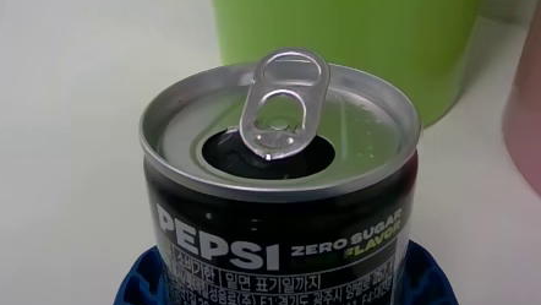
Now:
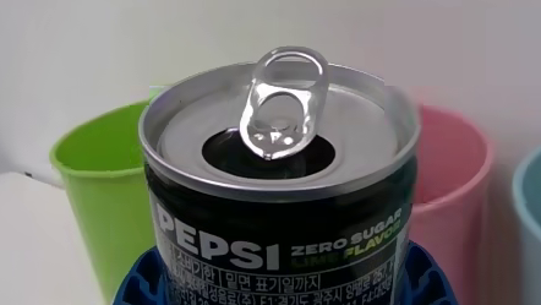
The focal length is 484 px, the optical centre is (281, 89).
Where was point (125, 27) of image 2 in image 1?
out of view
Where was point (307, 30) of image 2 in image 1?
out of view
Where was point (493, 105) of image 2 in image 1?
out of view
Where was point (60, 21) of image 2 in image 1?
out of view
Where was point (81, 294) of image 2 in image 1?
[119, 13]
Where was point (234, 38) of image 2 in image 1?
out of view
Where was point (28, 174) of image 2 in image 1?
out of view
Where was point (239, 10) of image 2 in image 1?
out of view
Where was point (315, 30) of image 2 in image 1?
out of view
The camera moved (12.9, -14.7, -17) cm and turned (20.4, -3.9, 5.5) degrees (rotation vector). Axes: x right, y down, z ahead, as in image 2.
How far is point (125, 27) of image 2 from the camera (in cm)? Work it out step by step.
In image 1: out of view, so can't triangulate
Depth by eye ≈ 55.0 cm
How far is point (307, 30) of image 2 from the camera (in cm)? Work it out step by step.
In image 1: out of view, so can't triangulate
Depth by eye ≈ 41.6 cm
